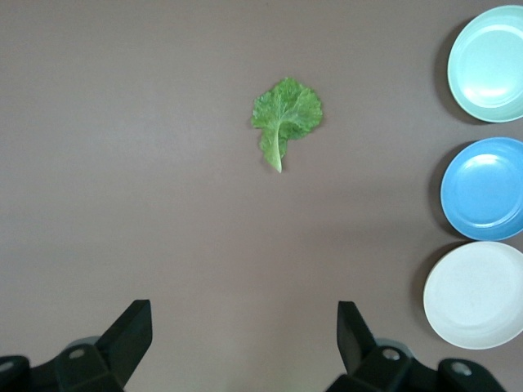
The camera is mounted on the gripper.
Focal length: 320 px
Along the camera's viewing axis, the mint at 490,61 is 576 millimetres out.
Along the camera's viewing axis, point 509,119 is 576 millimetres out.
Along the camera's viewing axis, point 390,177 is 619 millimetres out.
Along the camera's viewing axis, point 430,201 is 625 millimetres out.
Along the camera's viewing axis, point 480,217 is 619 millimetres out.
